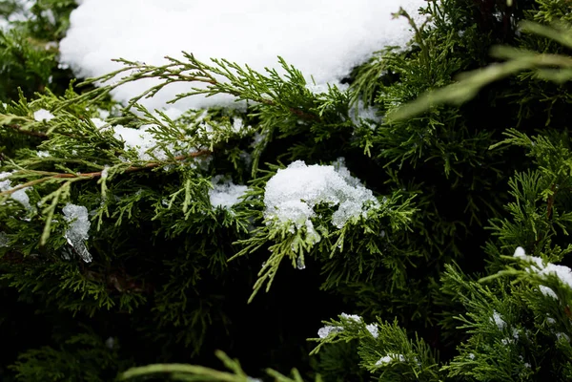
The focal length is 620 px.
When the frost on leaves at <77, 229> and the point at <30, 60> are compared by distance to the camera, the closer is the frost on leaves at <77, 229>.
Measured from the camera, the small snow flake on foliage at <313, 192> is 42.1 centimeters away.
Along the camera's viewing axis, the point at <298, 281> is 51.8 centimeters out.
